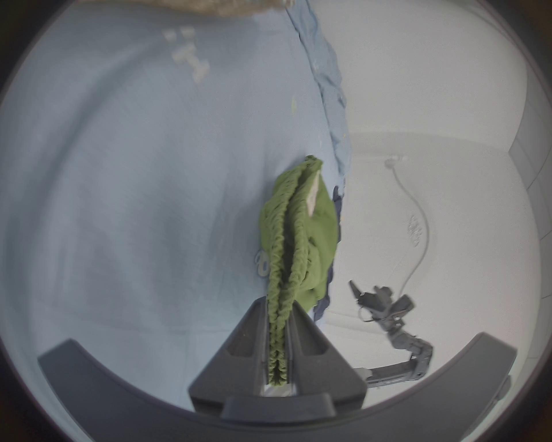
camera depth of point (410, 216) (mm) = 829
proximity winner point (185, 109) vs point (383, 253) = point (185, 109)
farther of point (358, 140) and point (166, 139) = point (358, 140)
